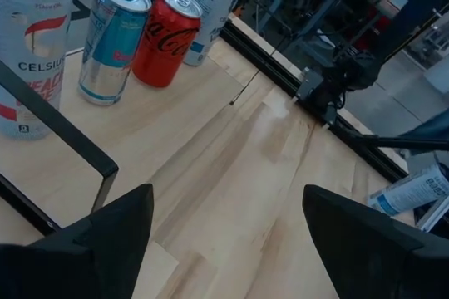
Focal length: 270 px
In the camera image, which way should you move to go from the red-and-white can near x=22, y=25 toward the Red Bull can near x=118, y=17, left or right? Answer: right
If the box drawn around the red-and-white can near x=22, y=25 is expanded until it covers the Red Bull can near x=118, y=17 too, which vertical edge of the box stays where it was, the left or right one? Answer: left
